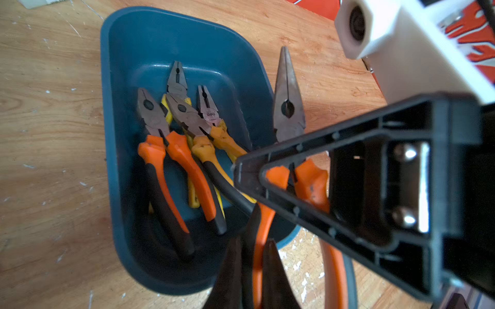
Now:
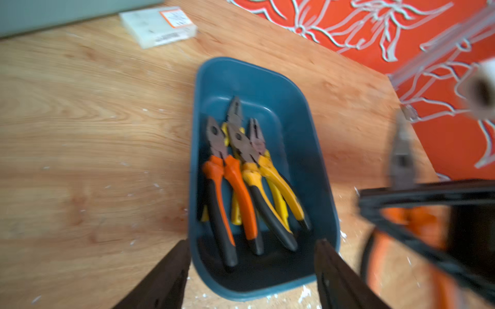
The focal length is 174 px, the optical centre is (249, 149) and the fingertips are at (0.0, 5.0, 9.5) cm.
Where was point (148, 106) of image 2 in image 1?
[51, 86]
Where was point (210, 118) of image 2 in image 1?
[141, 91]
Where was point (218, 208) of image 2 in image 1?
[162, 195]
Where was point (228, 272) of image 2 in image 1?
[186, 262]
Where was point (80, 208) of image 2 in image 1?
out of view
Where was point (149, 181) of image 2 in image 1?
[72, 180]
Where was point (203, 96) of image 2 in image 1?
[127, 64]
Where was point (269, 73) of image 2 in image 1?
[209, 25]
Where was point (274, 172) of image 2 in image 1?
[231, 142]
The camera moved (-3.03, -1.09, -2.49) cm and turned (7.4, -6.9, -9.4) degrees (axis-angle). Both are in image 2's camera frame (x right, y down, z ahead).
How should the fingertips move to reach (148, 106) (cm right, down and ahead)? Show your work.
In image 1: (51, 86)
Lens distortion: small
Without the rotation = (51, 86) rotated by (-7.4, 6.9, 9.4) degrees = (109, 91)
Parallax in x = 109 − 148 = -39 px
Pixels from centre = 109 − 249 = -140 px
Depth = (focal length × move right − pixels from centre × move ahead) / parallax = (174 × (-3.03) − (-140) × (-2.49)) / (-39) = (-527.22 − 348.6) / (-39) = -875.82 / (-39) = 22.5 cm
Right of the camera ≈ -13.2 cm
Down from the camera ≈ -5.3 cm
From the fingertips = (right, down, depth) − fingertips = (-13.2, -5.3, 22.5) − (0.0, 5.0, 9.5) = (-13.2, -10.3, 13.0) cm
Would closing now pinch that exact spot? no
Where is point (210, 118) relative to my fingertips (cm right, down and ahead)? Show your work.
In image 1: (141, 91)
Lens distortion: small
Without the rotation = (141, 91) rotated by (-7.4, 6.9, 9.4) degrees = (179, 104)
Parallax in x = 179 − 210 = -31 px
Pixels from centre = 179 − 249 = -70 px
Depth = (focal length × move right − pixels from centre × move ahead) / parallax = (174 × (-3.03) − (-70) × (-2.49)) / (-31) = (-527.22 − 174.3) / (-31) = -701.52 / (-31) = 22.6 cm
Right of the camera ≈ -5.1 cm
Down from the camera ≈ -3.8 cm
From the fingertips = (right, down, depth) − fingertips = (-5.1, -3.8, 22.6) − (0.0, 5.0, 9.5) = (-5.1, -8.8, 13.1) cm
Would closing now pinch that exact spot? no
